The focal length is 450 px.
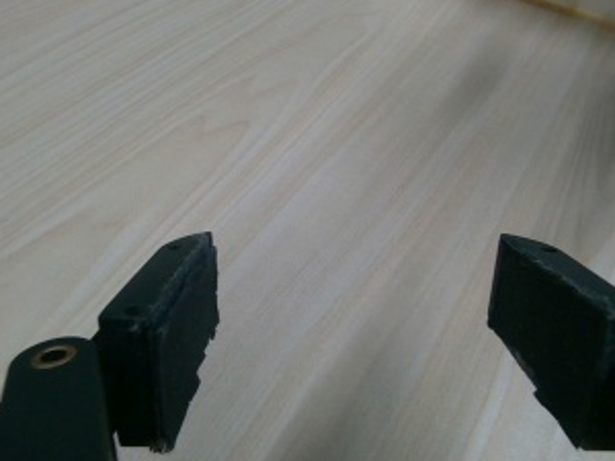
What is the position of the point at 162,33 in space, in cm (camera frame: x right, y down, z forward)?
(-8.9, -12.2, 27.7)

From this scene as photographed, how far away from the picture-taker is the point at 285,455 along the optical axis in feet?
0.45

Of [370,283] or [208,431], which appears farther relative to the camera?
[370,283]

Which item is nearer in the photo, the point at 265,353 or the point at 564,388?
the point at 564,388

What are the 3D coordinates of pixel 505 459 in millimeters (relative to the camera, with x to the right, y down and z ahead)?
(63, 73, 138)

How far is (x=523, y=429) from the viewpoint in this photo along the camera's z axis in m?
0.14

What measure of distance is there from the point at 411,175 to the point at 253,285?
9.3cm

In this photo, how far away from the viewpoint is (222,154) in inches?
8.54

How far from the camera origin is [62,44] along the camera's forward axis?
268mm

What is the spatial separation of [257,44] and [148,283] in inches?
9.00

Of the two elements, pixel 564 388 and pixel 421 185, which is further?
pixel 421 185

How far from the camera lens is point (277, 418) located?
5.71 inches

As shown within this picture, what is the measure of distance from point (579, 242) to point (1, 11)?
0.36 m

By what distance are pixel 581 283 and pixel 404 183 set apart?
0.460 feet

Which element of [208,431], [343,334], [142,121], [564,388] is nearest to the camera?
[564,388]

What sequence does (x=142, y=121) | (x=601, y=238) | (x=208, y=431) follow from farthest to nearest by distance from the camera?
(x=142, y=121) > (x=601, y=238) > (x=208, y=431)

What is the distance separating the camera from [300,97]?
24.4 cm

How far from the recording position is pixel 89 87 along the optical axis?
24.5 centimetres

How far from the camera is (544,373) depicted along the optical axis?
0.246 feet

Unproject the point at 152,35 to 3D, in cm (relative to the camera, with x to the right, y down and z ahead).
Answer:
(-9.5, -12.0, 27.6)

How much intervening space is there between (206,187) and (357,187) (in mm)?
69

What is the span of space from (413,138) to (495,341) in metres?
0.11

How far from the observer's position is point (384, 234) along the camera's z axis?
0.19 metres
